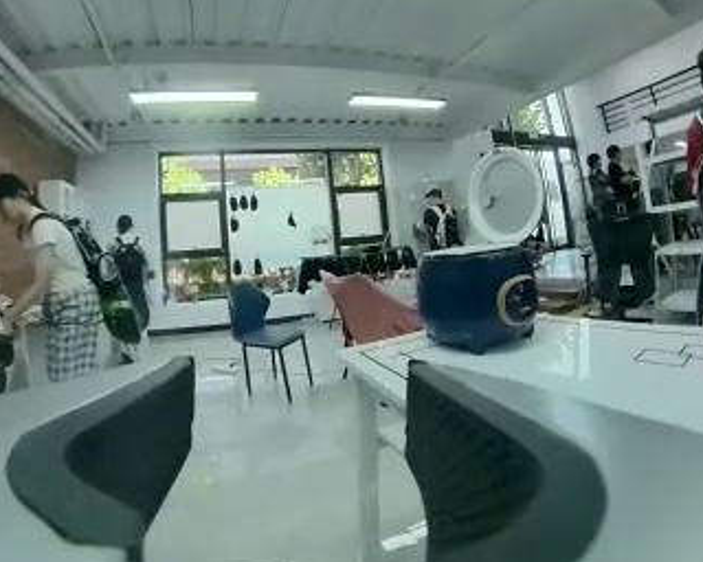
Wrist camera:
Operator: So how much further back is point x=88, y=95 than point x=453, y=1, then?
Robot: 0.40 meters
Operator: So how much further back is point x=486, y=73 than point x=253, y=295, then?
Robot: 0.79 meters
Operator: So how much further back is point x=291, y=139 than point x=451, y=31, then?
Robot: 1.91 meters
